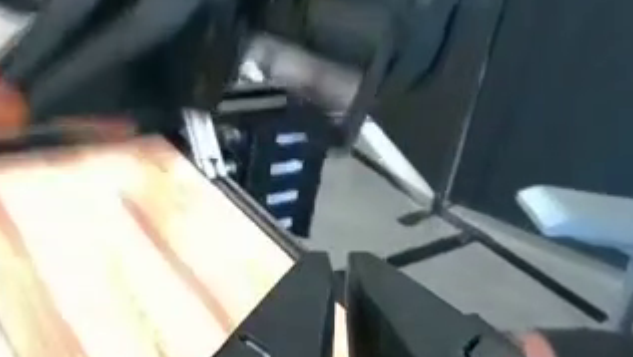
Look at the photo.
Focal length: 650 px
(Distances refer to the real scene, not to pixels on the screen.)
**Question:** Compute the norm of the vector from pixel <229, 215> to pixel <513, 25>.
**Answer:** 1841 mm.

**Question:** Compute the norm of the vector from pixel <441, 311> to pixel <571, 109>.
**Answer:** 2204 mm.

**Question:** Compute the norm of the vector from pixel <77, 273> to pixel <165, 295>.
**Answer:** 69 mm.

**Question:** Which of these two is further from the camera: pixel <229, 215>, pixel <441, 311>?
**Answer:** Pixel <229, 215>.

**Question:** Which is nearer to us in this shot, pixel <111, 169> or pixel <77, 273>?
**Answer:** Pixel <77, 273>.

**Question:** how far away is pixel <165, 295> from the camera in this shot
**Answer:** 469 mm.

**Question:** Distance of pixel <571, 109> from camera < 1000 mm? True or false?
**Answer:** False.

